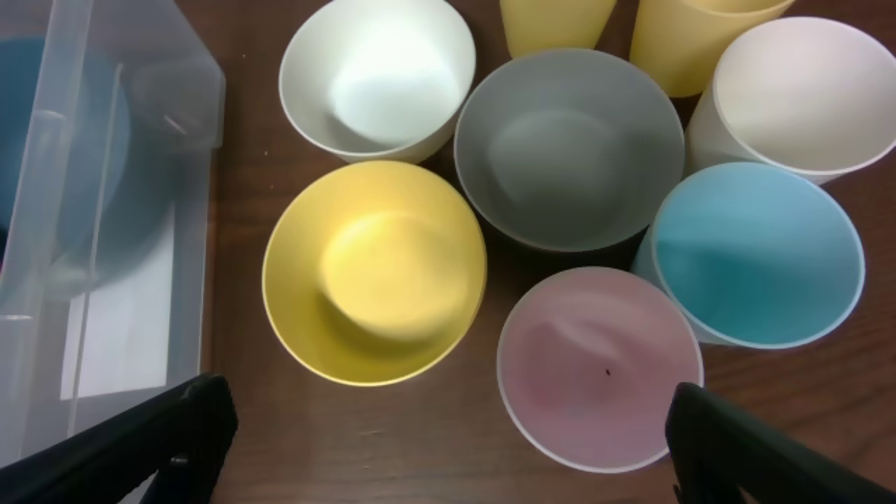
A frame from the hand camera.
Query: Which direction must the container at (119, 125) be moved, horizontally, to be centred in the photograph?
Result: right
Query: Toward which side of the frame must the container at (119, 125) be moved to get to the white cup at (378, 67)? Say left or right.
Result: right
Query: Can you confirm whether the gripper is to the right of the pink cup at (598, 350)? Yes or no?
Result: no
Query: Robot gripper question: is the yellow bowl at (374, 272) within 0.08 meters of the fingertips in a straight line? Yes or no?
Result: no
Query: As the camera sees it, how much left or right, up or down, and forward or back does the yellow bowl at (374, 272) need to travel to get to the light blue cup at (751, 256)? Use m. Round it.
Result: right 0.20 meters / up 0.01 meters / back 0.05 meters
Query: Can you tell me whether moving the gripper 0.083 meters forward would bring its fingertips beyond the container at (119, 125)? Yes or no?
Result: no
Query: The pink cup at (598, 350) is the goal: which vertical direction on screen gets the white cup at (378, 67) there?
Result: down
